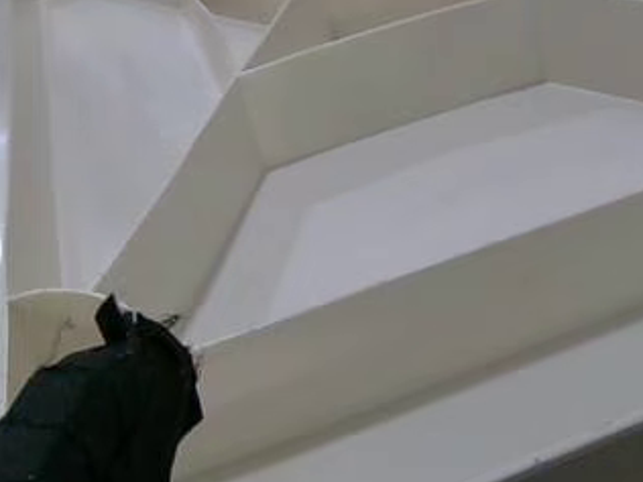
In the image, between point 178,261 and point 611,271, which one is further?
point 178,261

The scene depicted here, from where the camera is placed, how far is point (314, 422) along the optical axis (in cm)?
14.3

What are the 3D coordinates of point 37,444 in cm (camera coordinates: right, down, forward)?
(-2.3, 1.7, 7.1)

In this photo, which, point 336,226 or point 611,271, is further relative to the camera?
point 336,226

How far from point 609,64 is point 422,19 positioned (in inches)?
2.09

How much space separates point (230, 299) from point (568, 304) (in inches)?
3.17

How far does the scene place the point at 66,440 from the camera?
7.2 cm

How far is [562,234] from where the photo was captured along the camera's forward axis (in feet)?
0.474

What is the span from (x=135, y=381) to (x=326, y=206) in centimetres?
13.3

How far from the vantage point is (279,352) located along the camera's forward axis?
13.5 centimetres

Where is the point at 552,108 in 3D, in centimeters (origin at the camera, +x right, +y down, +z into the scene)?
(6.5, -3.7, 22.9)

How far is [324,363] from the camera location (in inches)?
5.49

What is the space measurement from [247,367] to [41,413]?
61 mm

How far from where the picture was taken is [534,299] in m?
0.148

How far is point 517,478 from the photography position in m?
0.116

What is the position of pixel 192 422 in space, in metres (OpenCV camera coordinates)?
(-0.016, 0.023, 0.105)

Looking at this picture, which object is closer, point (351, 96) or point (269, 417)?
point (269, 417)

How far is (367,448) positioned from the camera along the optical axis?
14.1 centimetres

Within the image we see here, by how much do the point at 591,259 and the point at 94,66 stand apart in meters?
0.215

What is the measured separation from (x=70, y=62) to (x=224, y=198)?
0.432 feet

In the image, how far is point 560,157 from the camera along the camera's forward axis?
0.210m
